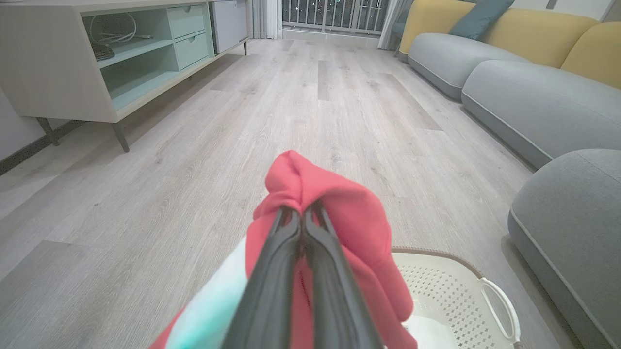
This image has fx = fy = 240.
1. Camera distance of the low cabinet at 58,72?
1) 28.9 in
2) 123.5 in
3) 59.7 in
1
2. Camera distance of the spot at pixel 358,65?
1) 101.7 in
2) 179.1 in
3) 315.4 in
1
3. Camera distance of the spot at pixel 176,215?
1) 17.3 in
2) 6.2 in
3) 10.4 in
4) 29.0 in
4
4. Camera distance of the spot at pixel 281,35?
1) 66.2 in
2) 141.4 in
2
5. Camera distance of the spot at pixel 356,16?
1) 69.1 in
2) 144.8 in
2
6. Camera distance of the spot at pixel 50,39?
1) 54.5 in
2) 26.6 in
2
